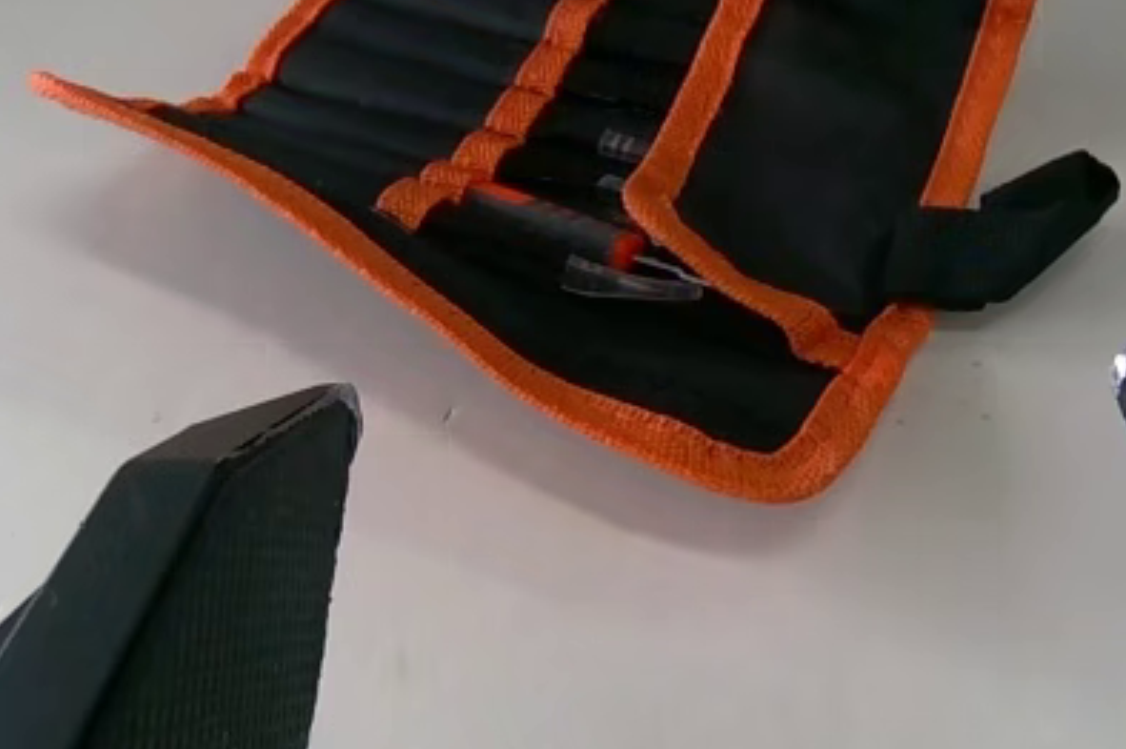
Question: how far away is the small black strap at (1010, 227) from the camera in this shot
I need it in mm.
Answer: Around 203 millimeters.

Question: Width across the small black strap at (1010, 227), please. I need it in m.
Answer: Around 0.020 meters.

